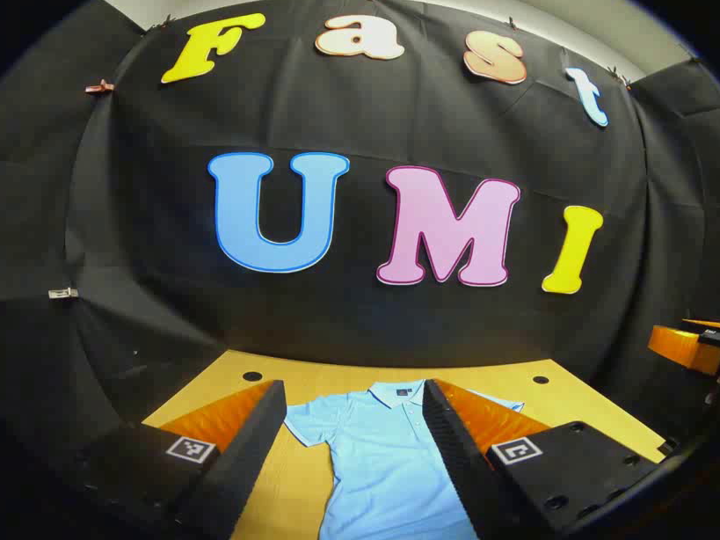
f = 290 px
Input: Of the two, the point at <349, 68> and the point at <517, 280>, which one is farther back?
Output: the point at <517, 280>
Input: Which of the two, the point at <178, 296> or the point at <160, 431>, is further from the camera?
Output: the point at <178, 296>
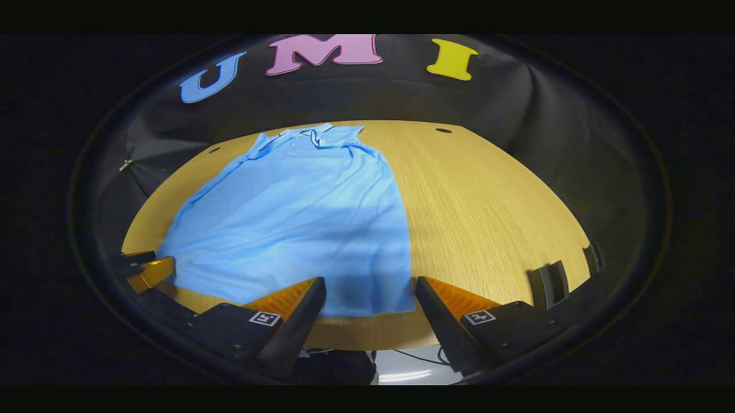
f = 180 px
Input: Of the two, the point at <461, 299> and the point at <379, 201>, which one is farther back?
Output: the point at <379, 201>
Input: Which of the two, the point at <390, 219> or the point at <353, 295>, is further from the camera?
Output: the point at <390, 219>
